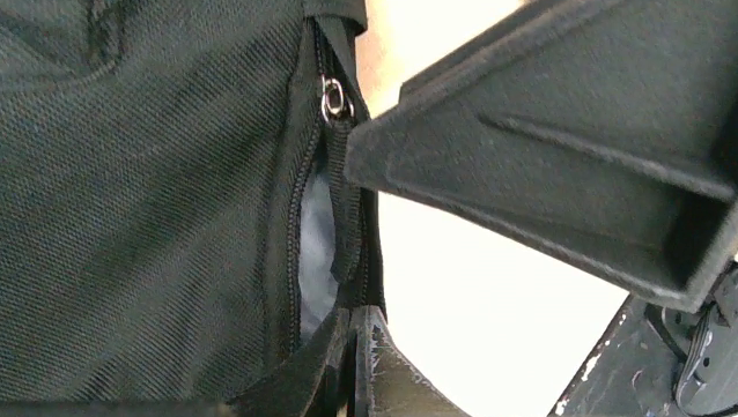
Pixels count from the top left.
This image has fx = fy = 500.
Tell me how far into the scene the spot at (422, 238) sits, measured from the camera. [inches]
It's roughly 8.2 in from the lens.
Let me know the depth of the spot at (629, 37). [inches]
Its depth is about 3.5 in.
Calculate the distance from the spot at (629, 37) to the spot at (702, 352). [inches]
I get 10.4 in.
